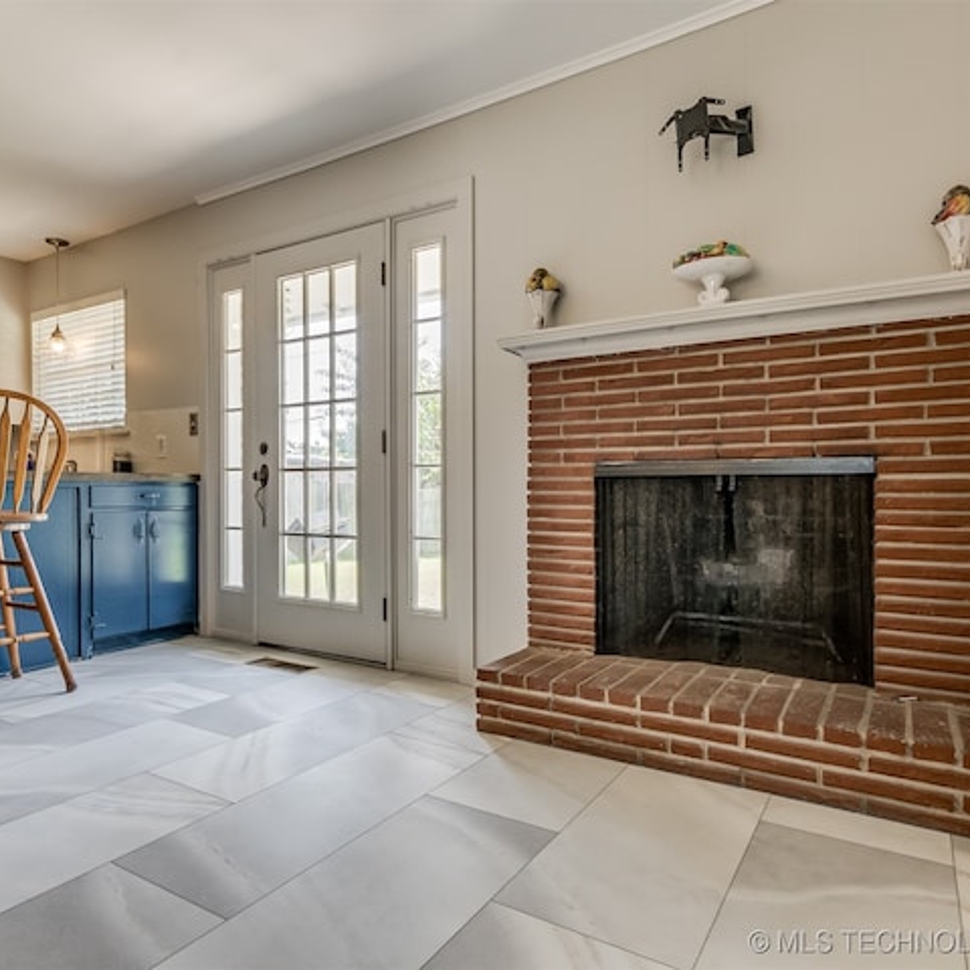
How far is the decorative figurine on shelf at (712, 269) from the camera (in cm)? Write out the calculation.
Edge pixels: (697, 301), (750, 255)
True size ≈ 23.2 cm
Size in the image = √((750 − 697)² + (301 − 255)²) = 70 px
Focal length ≈ 690 px
Distance from the camera = focal length × true size ÷ size in the image = 690 × 23.2 ÷ 70 = 228.7 cm
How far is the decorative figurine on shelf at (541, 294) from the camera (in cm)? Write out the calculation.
Edge pixels: (534, 269), (549, 324)
True size ≈ 21.8 cm
Size in the image = √((549 − 534)² + (324 − 269)²) = 57 px
Distance from the camera = focal length × true size ÷ size in the image = 690 × 21.8 ÷ 57 = 263.9 cm
